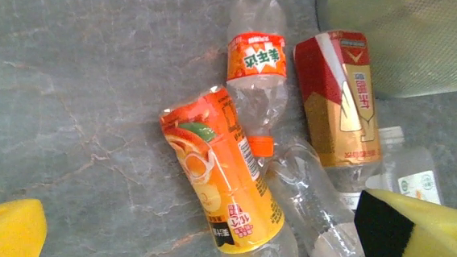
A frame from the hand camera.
Picture this frame reflected across its vertical center line. On which side of the orange-labelled bottle seen at (x=223, y=186), left or right, does the white-labelled bottle seen at (x=413, y=180) land?

Left.

To stack the white-labelled bottle seen at (x=413, y=180) on top of the orange-labelled bottle seen at (x=223, y=186), which way across the picture must the white-labelled bottle seen at (x=413, y=180) be moved, left or right?

Left.

If the robot's rightward approach in the camera view was meant to end in line with the red-and-gold bottle seen at (x=338, y=97), which error did it make, overshot or stopped short?

Stopped short.

